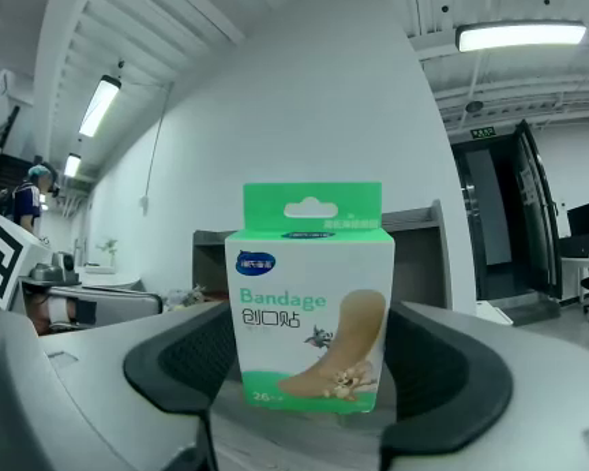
nearest to cam (pixel [187, 284]|pixel [458, 98])	Pixel [187, 284]
pixel [191, 144] distance from viewpoint	112.7 cm
pixel [338, 104] depth	63.7 cm
pixel [182, 186] z-depth	112.5 cm
distance camera to pixel [445, 94]	143.9 cm
pixel [252, 176] z distance from camera	82.2 cm
pixel [338, 104] to pixel [191, 144] straight line	94.9 cm
